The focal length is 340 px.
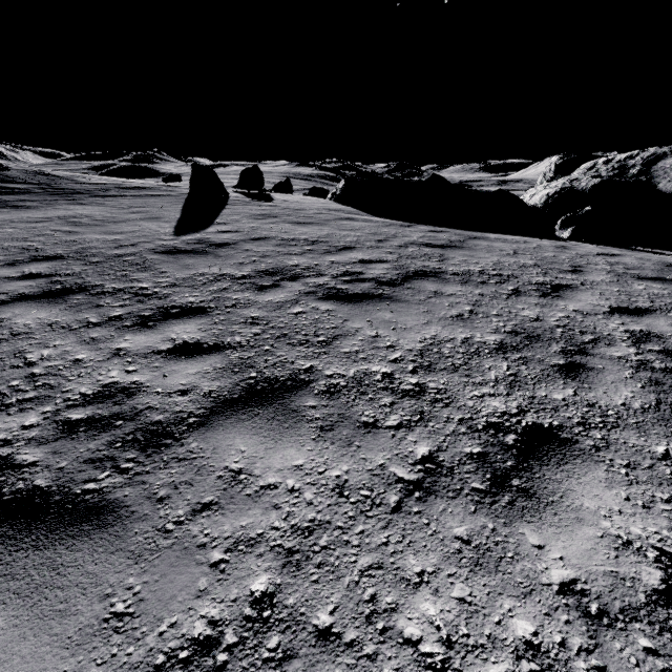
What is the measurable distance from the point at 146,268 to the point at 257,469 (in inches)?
204

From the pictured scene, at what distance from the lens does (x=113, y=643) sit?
4.77 ft

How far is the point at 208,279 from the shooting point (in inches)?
219

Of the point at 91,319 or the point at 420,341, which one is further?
the point at 91,319

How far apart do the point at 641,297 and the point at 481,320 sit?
3019 millimetres

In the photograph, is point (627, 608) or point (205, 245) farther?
point (205, 245)

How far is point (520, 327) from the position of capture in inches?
167

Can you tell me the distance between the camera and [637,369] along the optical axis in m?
3.43

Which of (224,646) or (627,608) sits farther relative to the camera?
(627,608)

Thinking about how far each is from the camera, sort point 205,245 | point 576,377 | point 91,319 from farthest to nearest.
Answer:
point 205,245 → point 91,319 → point 576,377

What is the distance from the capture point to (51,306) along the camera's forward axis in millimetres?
4531

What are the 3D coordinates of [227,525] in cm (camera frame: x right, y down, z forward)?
(-62, 108, 192)

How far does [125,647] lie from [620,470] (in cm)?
300

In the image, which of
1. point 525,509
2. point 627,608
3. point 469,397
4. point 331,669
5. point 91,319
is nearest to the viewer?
point 331,669

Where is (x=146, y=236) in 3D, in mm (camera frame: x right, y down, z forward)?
(-4479, -2345, 7941)

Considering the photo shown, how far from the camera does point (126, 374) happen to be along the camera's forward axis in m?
3.20

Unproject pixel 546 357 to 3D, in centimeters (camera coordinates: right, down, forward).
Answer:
(226, 23, 360)

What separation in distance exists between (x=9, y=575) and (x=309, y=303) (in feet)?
12.2

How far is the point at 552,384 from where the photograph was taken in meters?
3.17

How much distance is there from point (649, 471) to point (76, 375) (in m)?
4.71

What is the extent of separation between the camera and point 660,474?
228cm

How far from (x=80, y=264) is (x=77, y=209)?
648cm

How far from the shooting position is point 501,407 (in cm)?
286
